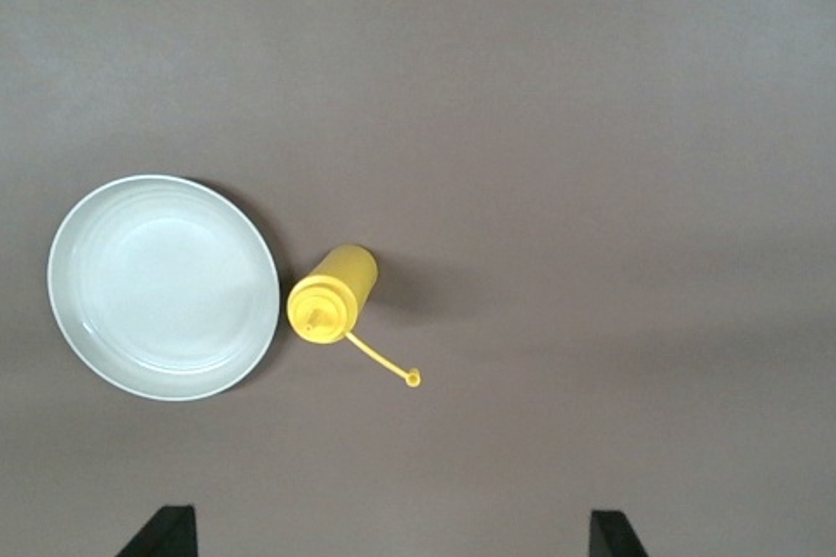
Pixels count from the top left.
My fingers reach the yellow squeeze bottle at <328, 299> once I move 60 millimetres to the left, 16 millimetres up and 273 millimetres forward.
